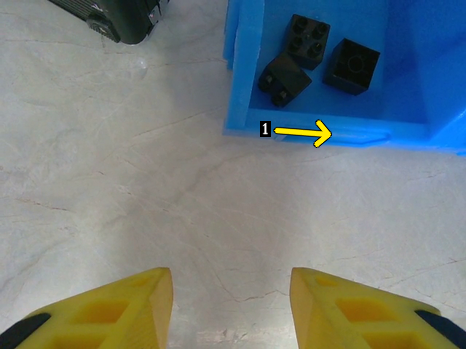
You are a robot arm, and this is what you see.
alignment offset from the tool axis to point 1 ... right by 2.7 inches / up by 0.4 inches
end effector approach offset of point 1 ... 4.8 inches
